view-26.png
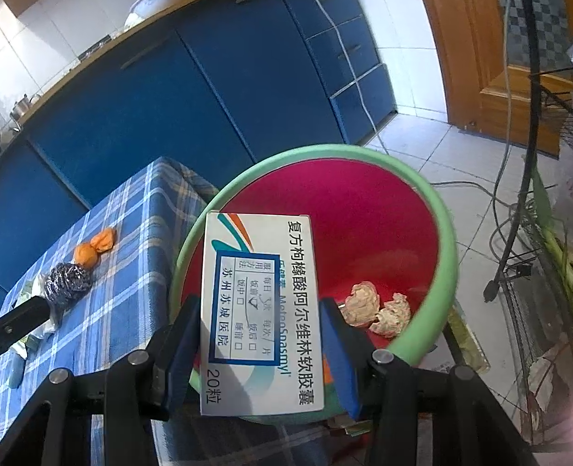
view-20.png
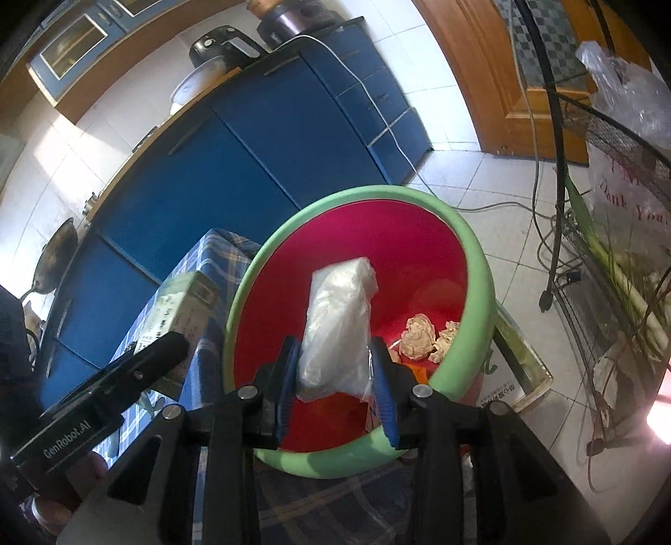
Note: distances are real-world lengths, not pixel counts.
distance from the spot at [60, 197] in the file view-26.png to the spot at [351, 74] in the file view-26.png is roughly 109.1 cm
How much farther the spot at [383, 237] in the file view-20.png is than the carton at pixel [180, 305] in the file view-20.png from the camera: 12.7 cm.
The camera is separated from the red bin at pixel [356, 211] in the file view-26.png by 30.3 cm.
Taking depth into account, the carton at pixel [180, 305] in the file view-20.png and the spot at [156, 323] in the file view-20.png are 2.9 cm apart.
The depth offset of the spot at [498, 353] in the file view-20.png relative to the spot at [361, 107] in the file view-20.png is -56.1 cm.
